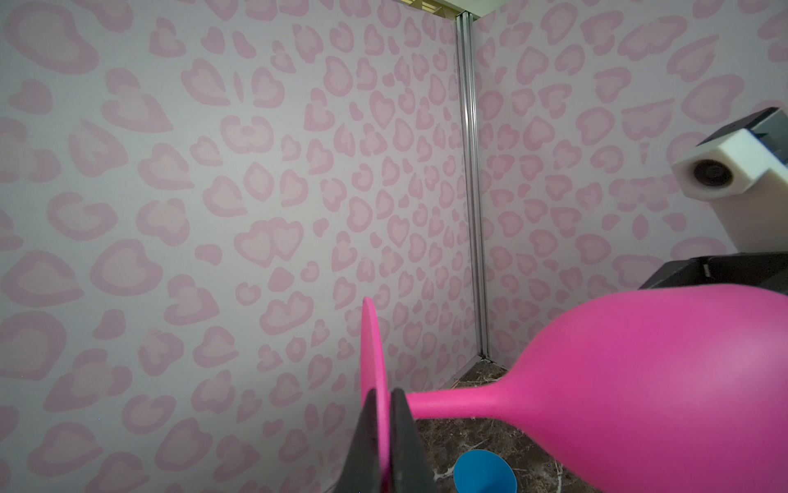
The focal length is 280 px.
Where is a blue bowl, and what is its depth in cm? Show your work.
Position in the image: (482, 471)
Endpoints: (453, 471), (512, 471)
Size in pixels = 512 − 453 = 59 px
True size ≈ 8.7 cm
Distance = focal length × true size / size in pixels = 280 × 8.7 / 59 = 41.3 cm
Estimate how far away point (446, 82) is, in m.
0.75
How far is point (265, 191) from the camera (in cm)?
48.4
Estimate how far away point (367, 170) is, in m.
0.62
